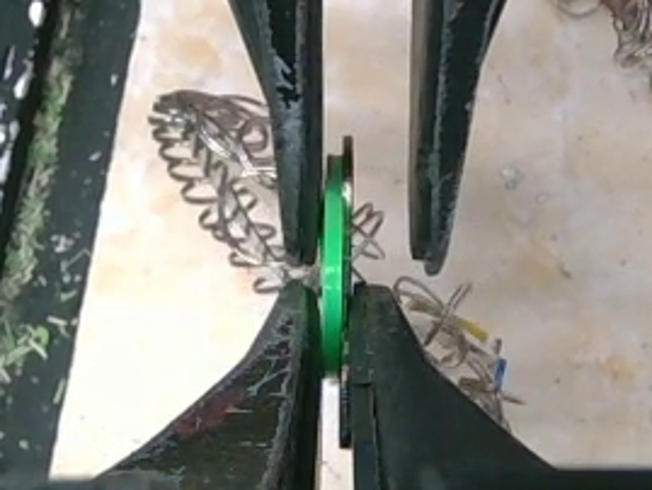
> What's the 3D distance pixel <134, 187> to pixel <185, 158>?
2.4 cm
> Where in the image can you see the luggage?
I don't see the luggage anywhere in the frame.
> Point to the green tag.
<330, 238>
